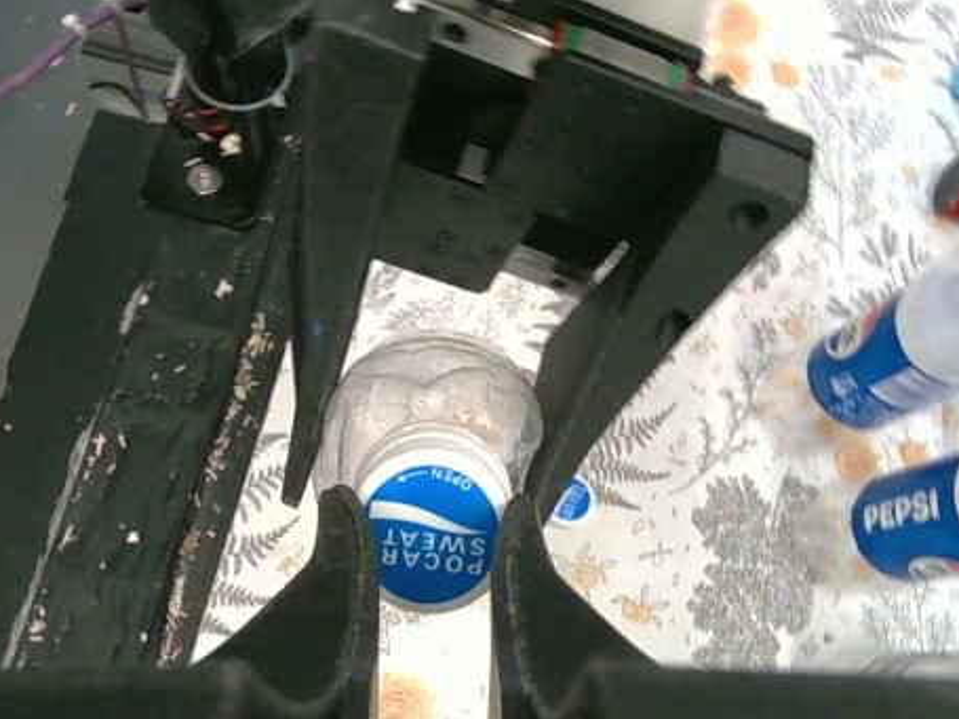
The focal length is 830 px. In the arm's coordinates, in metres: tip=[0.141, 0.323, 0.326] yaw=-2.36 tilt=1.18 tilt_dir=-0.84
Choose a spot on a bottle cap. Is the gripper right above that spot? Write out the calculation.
Bottle cap: at (437, 488)
Going straight down, the gripper lands at: (446, 518)
Offset right in the picture ~ -0.003 m
Offset up in the picture ~ 0.003 m
Picture right, in the arm's axes = (cos(yaw), sin(yaw)) = (cos(-2.36), sin(-2.36)) = (-0.710, -0.704)
Picture up, in the arm's axes = (-sin(yaw), cos(yaw)) = (0.704, -0.710)
Move = offset right * picture right + offset up * picture up = -0.003 * (-0.710, -0.704) + 0.003 * (0.704, -0.710) = (0.004, 0.000) m
Target = tip + move = (0.141, 0.323) + (0.004, 0.000) = (0.145, 0.323) m
Distance to move = sqrt(0.004**2 + 0.000**2) = 0.004 m
Lined up (within 0.02 m)? 0.004 < 0.02, so yes
